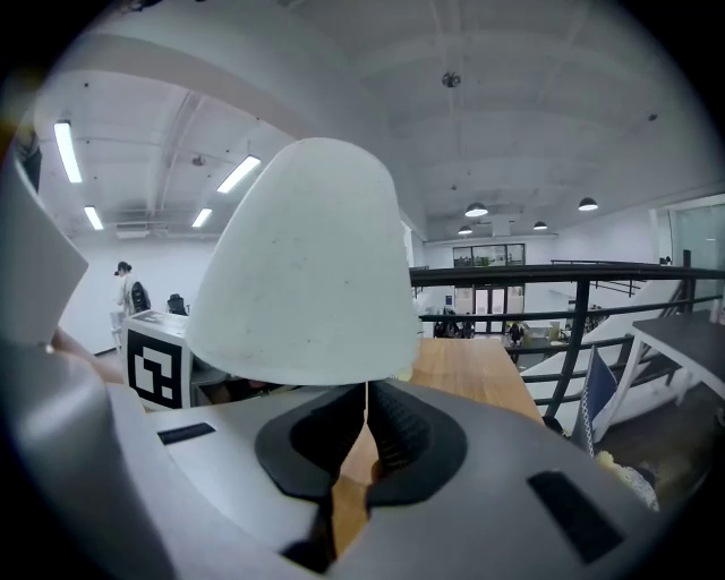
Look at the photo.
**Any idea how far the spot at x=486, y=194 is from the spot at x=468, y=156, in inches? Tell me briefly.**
The 3D distance between the spot at x=486, y=194 and the spot at x=468, y=156 comes to 76.7 inches.

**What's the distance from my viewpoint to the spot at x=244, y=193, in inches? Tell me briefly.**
Looking through the camera, the spot at x=244, y=193 is about 144.6 inches away.

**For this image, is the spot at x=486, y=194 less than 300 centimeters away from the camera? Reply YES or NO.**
NO

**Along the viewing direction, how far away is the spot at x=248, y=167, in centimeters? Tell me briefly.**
From where the picture was taken, the spot at x=248, y=167 is about 205.9 centimeters away.

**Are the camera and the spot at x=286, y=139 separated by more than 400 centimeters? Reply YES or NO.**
NO

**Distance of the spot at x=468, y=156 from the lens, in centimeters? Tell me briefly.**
The range from the camera to the spot at x=468, y=156 is 303.6 centimeters.

